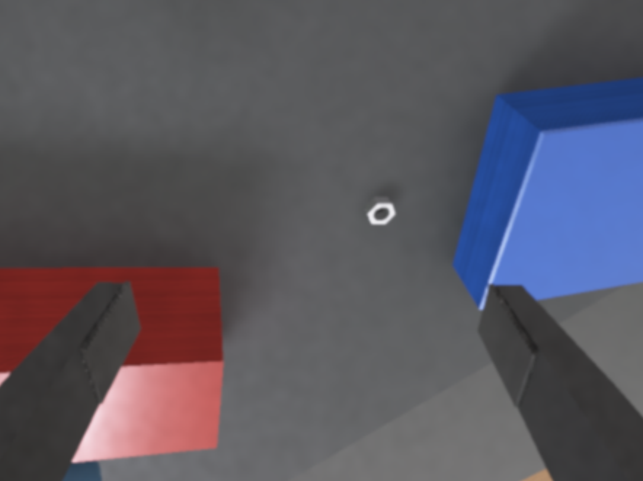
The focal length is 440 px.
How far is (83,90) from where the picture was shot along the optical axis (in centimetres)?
12.6

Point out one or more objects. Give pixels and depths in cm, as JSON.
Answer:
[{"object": "nut", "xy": [383, 214], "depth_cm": 17.7}, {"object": "block", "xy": [150, 381], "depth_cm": 14.6}, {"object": "box", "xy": [575, 189], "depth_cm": 15.2}]

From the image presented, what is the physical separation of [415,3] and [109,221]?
122 millimetres

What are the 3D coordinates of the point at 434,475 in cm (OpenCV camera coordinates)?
(9.9, 20.8, 39.3)

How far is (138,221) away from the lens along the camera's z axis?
0.518 ft

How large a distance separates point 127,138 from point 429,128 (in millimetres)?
101

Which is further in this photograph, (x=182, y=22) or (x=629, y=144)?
(x=629, y=144)

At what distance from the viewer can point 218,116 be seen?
0.456ft

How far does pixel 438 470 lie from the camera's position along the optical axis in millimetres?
386

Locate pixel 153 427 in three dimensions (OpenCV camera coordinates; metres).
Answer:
(-0.063, 0.071, 0.165)

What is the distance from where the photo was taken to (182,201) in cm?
15.6

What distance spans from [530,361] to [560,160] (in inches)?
2.97

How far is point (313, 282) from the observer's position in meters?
0.197

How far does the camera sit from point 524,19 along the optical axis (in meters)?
0.140

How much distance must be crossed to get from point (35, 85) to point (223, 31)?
0.054 metres

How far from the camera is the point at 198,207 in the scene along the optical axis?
159mm
